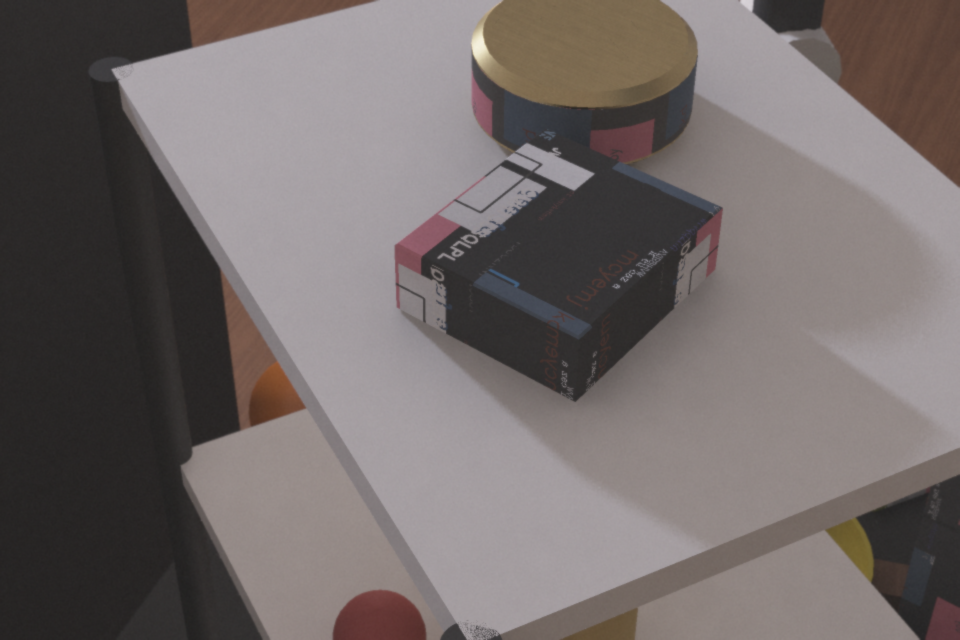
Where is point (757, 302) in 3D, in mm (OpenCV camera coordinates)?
(94, -6, 579)

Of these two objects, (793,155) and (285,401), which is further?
(285,401)

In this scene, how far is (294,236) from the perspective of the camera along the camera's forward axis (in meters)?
0.604

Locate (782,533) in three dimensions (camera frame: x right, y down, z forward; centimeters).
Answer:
(9.0, 6.4, 51.0)

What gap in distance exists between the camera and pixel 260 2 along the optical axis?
2.816 m

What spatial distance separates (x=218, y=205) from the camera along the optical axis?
2.025ft

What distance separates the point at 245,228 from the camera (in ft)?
1.993

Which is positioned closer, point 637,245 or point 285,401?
point 637,245

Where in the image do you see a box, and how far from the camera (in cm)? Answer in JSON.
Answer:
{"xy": [557, 261], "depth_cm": 55.0}

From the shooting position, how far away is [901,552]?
1.092m

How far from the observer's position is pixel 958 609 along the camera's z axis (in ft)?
3.029

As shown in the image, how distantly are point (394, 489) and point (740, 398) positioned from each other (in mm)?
116

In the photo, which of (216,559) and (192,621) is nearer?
(192,621)

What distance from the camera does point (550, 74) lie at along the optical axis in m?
0.619

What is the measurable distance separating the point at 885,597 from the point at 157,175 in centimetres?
76.3

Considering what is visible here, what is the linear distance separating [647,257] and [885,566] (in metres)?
0.562

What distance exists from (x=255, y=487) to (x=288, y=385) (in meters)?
0.292

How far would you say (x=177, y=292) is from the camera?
1.595 metres
